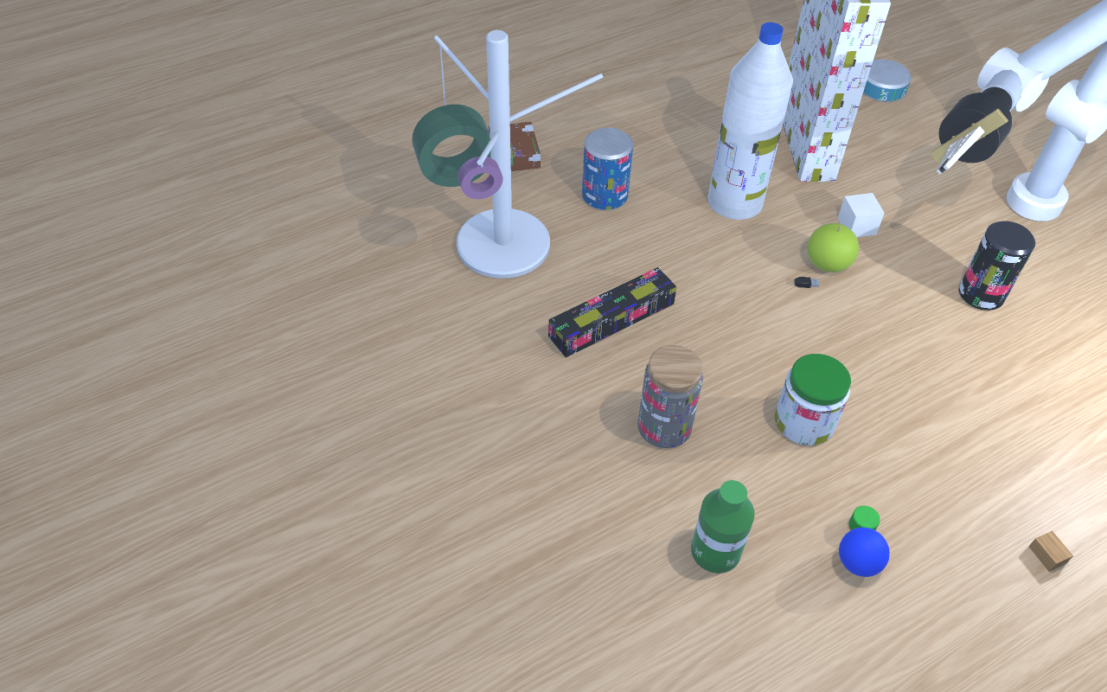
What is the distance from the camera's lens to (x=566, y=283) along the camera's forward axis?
1.46m

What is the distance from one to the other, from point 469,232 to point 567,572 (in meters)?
0.57

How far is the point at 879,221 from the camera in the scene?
1.51m

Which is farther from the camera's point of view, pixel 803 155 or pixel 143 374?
pixel 803 155

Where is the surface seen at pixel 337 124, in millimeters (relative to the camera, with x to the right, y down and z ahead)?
(-366, -377, 1685)

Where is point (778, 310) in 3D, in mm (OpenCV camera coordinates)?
(325, -51, 1433)

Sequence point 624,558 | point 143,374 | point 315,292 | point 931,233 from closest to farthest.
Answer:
point 624,558 < point 143,374 < point 315,292 < point 931,233

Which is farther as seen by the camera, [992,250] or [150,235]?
[150,235]

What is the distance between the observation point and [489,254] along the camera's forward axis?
147.5cm

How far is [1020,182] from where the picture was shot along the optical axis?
156.8 cm

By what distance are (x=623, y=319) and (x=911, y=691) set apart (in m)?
0.59

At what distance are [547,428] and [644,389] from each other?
15.2 centimetres

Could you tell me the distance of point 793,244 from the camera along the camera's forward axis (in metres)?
1.52

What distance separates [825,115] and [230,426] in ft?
3.20

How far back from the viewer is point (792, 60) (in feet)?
5.36

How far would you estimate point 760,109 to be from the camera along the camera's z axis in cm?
139.0

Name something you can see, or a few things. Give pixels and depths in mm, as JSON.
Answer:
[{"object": "jar", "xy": [813, 399], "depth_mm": 1212}, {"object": "block", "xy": [1051, 551], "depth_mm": 1172}]

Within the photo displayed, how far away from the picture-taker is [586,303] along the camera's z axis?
1384mm
